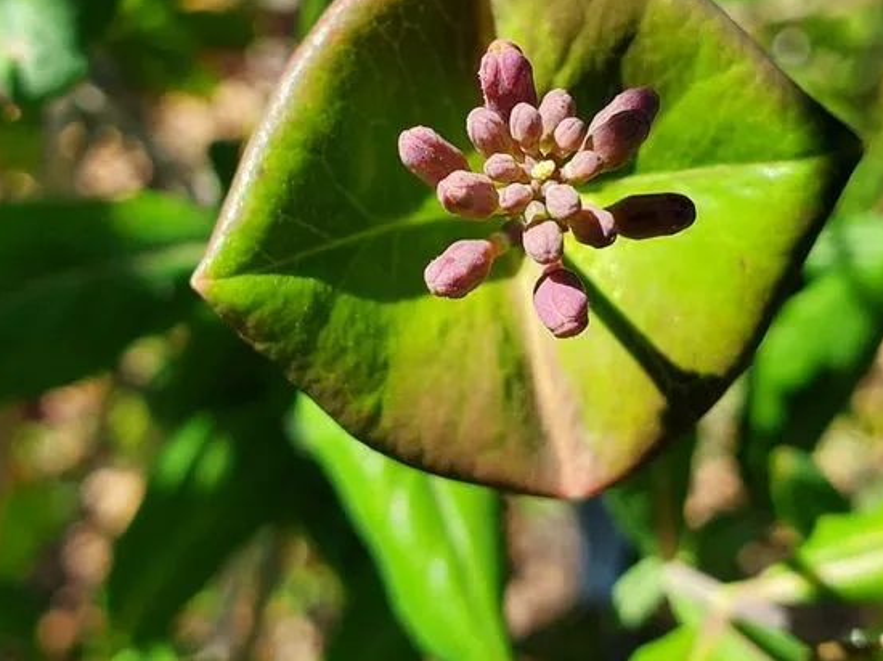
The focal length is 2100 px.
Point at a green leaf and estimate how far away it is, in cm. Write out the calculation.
Position in the image: (493, 337)
Edges: (217, 312), (821, 109)
Apparent span = sqrt((821 - 217)^2 + (312 - 109)^2) = 637 px
True span ≈ 5.0 cm
Distance = focal length * true span / apparent span = 2100 * 5.0 / 637 = 16.5 cm
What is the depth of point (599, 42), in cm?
16.6
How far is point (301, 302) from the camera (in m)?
0.162
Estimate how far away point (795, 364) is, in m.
0.233
